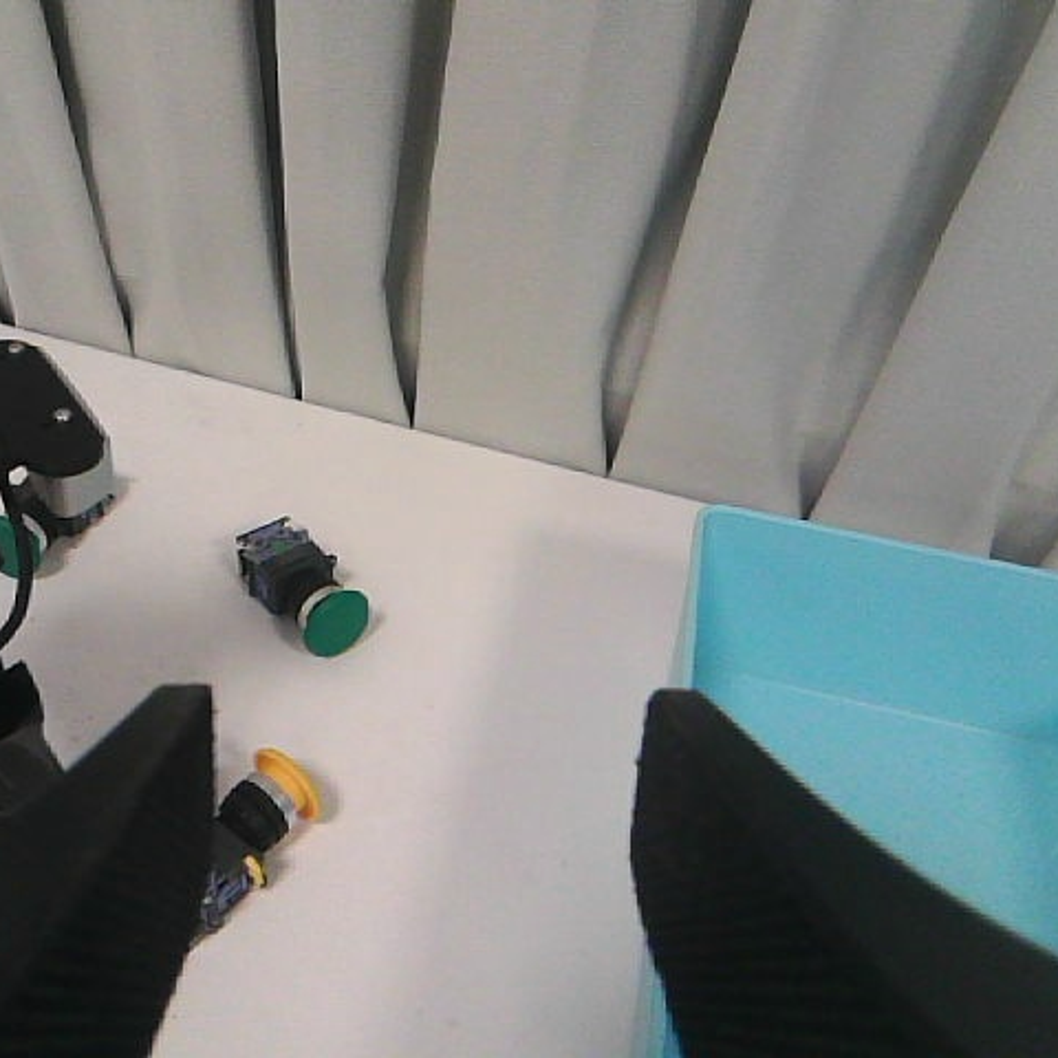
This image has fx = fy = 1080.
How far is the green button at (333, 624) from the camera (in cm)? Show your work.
True span ≈ 3.7 cm
Endpoints: (309, 649), (362, 596)
Span in the image = √((362 − 309)² + (649 − 596)²) = 75 px
Depth = focal length × true span / span in the image = 1080 × 3.7 / 75 = 53.3 cm
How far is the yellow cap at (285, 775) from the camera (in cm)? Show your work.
True span ≈ 3.5 cm
Endpoints: (262, 750), (319, 812)
Span in the image = √((319 − 262)² + (812 − 750)²) = 84 px
Depth = focal length × true span / span in the image = 1080 × 3.5 / 84 = 45.0 cm
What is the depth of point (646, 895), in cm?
11.1
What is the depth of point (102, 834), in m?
0.081
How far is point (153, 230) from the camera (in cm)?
64.1
